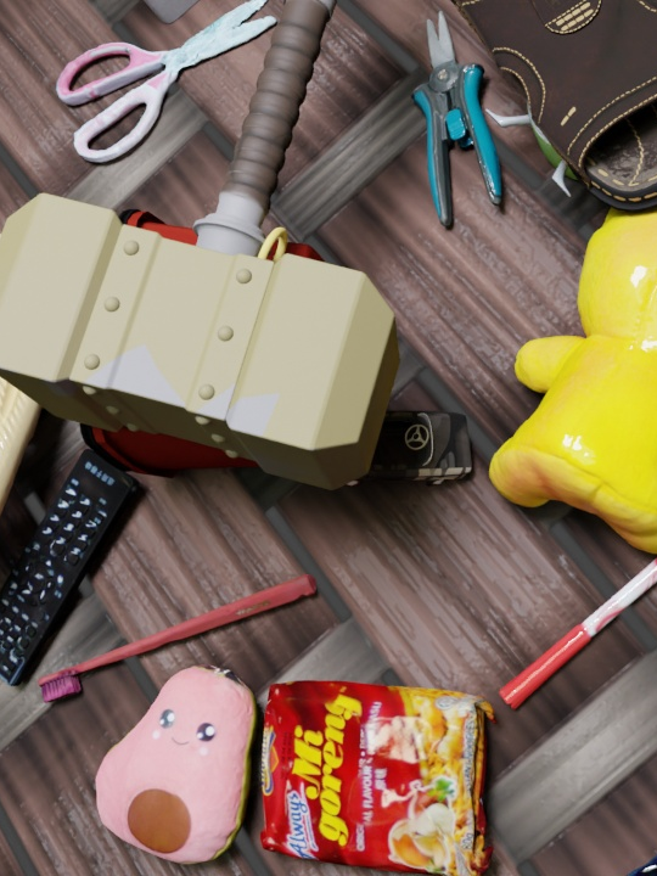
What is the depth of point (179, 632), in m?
0.663
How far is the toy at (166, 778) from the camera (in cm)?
63.1
